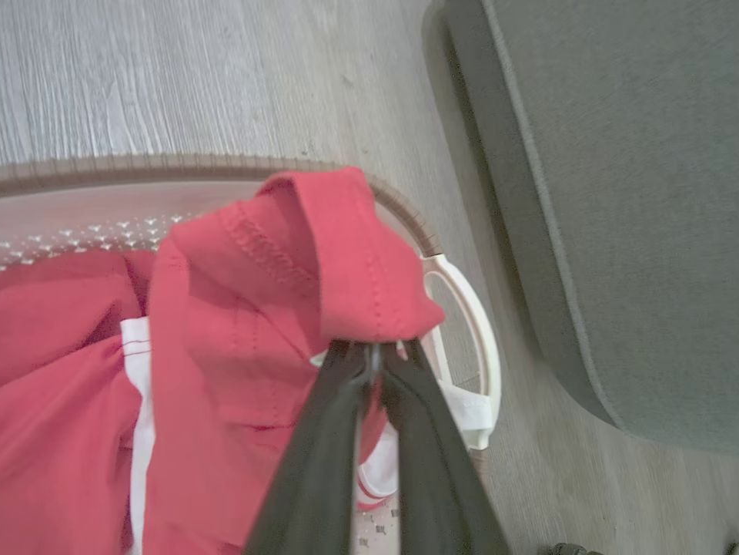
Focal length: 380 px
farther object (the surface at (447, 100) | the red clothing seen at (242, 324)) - The surface at (447, 100)
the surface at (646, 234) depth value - 0.259 m
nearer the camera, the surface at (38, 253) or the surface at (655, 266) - The surface at (38, 253)
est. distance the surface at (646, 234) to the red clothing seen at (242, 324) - 0.280 m
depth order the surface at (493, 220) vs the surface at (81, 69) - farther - The surface at (493, 220)
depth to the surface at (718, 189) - 0.219 m
